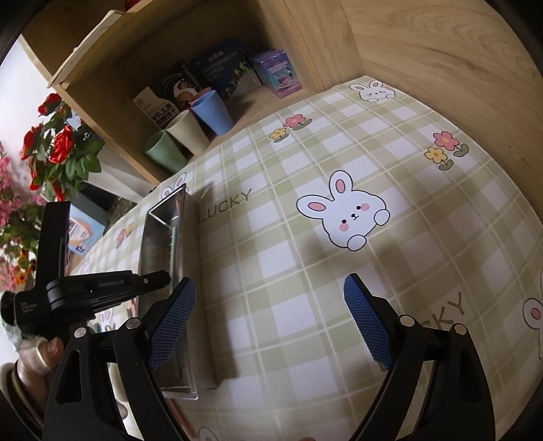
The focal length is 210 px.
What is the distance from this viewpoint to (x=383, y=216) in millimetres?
184

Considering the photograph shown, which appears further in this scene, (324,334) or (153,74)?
(153,74)

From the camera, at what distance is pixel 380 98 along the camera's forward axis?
27.6 centimetres

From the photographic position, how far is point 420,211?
16.7 centimetres

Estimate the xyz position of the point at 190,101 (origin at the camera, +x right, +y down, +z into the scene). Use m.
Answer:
(-0.210, -0.337, 0.469)

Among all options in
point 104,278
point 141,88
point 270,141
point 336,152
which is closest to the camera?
point 104,278

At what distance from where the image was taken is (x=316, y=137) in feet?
0.937

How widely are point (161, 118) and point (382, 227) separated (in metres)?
0.616

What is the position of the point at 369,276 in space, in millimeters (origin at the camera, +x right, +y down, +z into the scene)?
(88, 44, 164)

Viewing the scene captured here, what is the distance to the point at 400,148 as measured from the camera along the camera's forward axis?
21.2cm

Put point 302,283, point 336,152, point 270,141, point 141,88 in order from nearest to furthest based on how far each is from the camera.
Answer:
point 302,283
point 336,152
point 270,141
point 141,88

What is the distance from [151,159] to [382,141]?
0.477 meters

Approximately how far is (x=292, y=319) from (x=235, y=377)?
3.31 inches

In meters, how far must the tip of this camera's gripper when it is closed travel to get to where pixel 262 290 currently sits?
0.079

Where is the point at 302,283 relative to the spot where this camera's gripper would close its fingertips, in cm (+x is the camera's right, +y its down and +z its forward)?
(3.1, 1.7, 5.9)

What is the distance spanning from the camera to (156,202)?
409 millimetres

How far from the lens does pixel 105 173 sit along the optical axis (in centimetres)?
37.3

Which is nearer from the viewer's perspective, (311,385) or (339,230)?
(311,385)

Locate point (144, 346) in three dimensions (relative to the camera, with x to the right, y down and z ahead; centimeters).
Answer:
(-4.9, 4.8, 6.2)

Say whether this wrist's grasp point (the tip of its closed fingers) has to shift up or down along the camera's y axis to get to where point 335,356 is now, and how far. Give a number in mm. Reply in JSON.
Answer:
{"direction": "down", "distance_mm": 70}

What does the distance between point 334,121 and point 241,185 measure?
0.178m

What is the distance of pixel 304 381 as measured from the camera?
139 millimetres

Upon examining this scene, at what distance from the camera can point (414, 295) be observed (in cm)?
13.6

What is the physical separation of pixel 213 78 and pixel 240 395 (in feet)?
2.364

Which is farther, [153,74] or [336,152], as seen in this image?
[153,74]

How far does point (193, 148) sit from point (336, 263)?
43.2cm

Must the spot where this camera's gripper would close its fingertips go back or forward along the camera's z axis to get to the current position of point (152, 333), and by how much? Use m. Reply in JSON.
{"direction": "back", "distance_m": 0.063}
